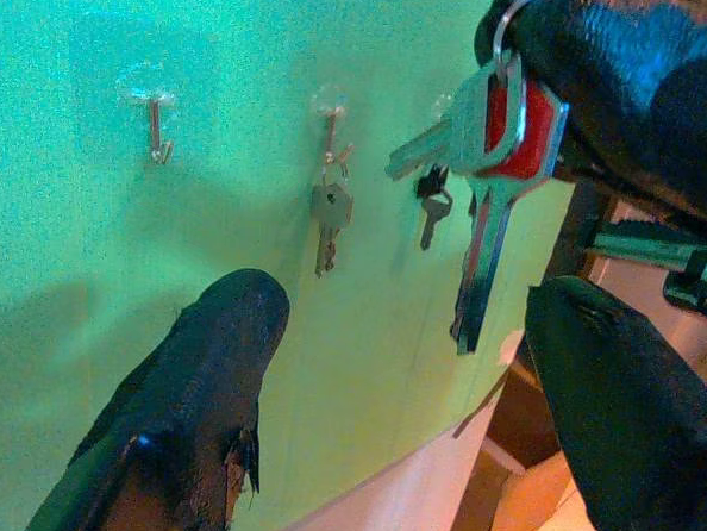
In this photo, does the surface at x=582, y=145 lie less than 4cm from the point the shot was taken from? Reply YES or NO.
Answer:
NO
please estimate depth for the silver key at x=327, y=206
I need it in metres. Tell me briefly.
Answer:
The distance from the camera to the silver key at x=327, y=206 is 0.252m.
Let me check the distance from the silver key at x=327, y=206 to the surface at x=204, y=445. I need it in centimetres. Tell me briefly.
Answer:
Taking depth into account, the silver key at x=327, y=206 and the surface at x=204, y=445 are 19.5cm apart.
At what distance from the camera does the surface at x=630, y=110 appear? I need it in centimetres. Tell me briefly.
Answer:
Seen from the camera, the surface at x=630, y=110 lies at a depth of 7.4cm.
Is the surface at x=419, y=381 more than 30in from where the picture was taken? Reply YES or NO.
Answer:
NO
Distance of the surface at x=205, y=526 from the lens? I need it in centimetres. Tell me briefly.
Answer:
Relative to the camera, the surface at x=205, y=526 sits at a depth of 6.8cm.
